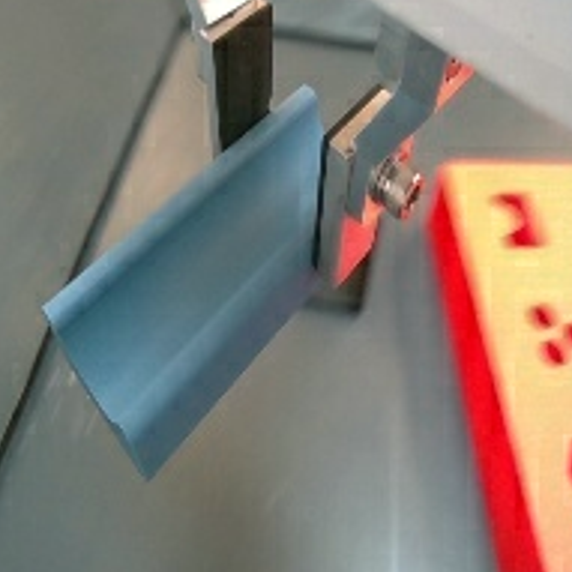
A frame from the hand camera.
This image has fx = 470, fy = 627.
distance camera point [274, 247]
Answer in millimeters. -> 149
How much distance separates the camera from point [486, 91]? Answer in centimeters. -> 50.0
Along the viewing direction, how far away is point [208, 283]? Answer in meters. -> 0.134
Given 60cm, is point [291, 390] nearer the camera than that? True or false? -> True.
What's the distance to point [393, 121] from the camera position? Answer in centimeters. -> 11.6
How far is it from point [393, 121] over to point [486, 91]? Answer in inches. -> 17.5
